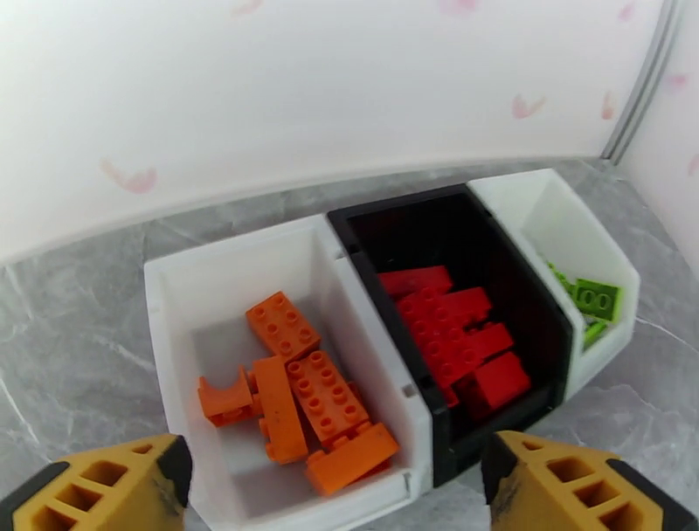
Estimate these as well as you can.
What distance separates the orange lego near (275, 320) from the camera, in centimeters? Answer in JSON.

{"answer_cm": 25.0}

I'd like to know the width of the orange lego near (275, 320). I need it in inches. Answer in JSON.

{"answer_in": 1.3}

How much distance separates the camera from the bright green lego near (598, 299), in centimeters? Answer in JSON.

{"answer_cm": 25.7}

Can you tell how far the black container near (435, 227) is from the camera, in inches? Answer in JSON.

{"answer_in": 11.0}

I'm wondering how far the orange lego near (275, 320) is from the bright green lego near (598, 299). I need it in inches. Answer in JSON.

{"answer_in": 10.7}

